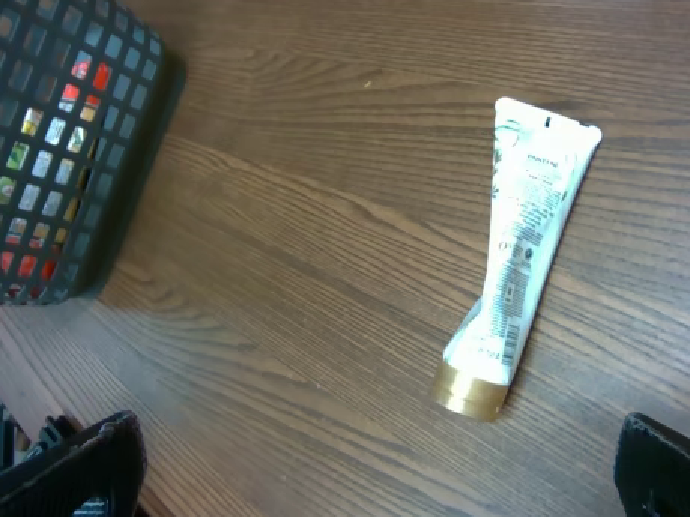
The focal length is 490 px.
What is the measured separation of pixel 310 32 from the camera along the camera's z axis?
0.515 m

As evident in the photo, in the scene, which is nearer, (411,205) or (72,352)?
(411,205)

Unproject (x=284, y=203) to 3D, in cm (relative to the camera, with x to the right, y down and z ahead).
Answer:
(-5.7, -5.3, 48.1)

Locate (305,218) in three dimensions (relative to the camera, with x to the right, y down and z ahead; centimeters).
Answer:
(-3.5, -3.7, 46.2)

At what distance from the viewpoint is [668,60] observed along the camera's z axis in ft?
1.030

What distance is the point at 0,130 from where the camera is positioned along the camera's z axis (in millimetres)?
469

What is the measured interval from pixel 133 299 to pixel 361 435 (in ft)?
1.115

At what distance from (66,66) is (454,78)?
1.244 ft

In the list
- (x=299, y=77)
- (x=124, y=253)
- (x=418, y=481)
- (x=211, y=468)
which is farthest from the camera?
(x=124, y=253)

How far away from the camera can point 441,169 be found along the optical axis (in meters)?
0.393

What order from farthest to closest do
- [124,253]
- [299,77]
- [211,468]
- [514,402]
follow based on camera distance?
[124,253], [299,77], [211,468], [514,402]

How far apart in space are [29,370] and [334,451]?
503 mm

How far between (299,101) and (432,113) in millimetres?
155

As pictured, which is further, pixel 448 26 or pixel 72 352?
pixel 72 352

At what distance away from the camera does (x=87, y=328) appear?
62.2 cm

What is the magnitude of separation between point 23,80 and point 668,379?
58.0cm

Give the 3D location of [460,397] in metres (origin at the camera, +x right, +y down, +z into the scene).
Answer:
(0.073, 0.087, 0.301)

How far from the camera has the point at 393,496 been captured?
357mm

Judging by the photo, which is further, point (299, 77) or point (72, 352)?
point (72, 352)

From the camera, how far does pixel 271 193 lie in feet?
1.622

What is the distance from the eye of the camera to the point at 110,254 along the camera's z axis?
2.003 ft

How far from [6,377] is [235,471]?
1.494 ft

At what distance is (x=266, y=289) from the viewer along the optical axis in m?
0.471
